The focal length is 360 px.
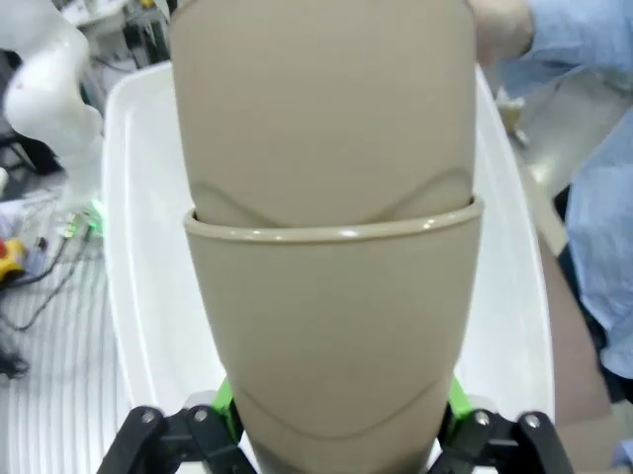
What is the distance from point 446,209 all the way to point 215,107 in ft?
0.161

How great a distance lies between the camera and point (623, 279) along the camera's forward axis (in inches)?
13.30

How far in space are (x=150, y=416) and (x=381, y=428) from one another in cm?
6.5

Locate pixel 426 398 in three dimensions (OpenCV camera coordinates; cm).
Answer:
(2.9, 3.9, 8.4)

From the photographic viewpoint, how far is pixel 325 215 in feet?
0.205

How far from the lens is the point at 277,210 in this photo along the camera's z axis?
64 mm

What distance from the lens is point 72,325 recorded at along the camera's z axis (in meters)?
0.553

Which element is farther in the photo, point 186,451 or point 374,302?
point 186,451

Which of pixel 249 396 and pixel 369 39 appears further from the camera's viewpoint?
pixel 249 396

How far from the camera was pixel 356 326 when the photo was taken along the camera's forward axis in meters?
0.068

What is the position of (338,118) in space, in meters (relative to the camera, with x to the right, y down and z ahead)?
(0.004, -0.022, 0.056)

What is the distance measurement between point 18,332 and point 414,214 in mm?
806

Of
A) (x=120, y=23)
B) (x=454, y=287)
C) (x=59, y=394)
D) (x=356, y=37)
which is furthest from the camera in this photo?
(x=120, y=23)

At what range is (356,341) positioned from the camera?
2.73 inches

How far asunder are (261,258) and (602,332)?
56.5 centimetres

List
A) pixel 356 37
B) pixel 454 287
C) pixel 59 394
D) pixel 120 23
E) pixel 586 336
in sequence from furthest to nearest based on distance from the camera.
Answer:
pixel 120 23 > pixel 59 394 > pixel 586 336 > pixel 454 287 > pixel 356 37

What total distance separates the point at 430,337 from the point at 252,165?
0.171 feet

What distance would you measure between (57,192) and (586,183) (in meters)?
1.099

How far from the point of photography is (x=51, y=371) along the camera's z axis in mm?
501

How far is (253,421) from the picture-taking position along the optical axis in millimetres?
92

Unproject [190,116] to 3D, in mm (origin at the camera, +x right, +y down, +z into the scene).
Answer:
(-26, -27, 66)

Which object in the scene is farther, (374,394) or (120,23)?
(120,23)

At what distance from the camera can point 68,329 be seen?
0.548m
